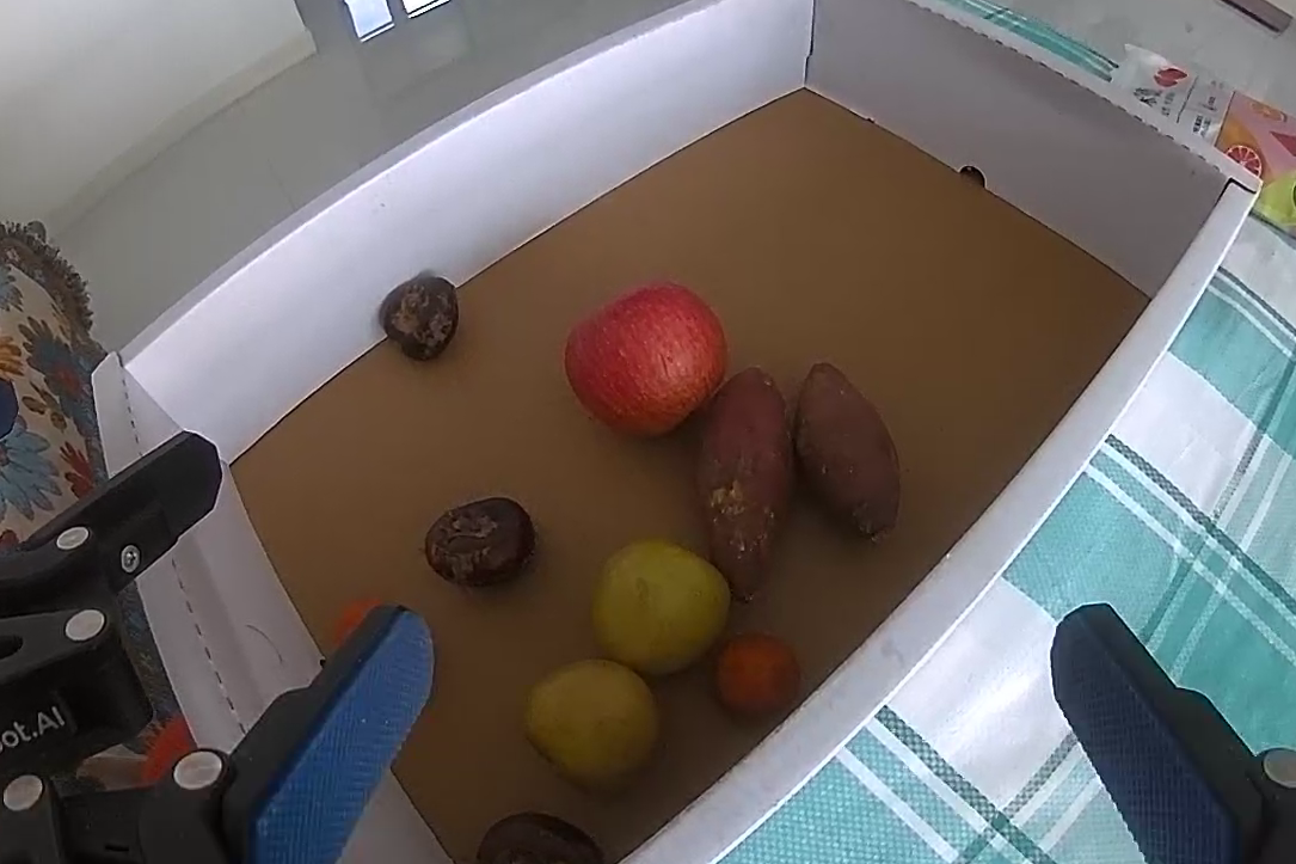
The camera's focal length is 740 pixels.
Question: Would the red apple make it through a 5 inches-wide passage? (yes/no)
Answer: yes

Question: Report the depth value at the small orange. Reply in plain English.
Answer: The small orange appears at a camera distance of 9.7 inches.

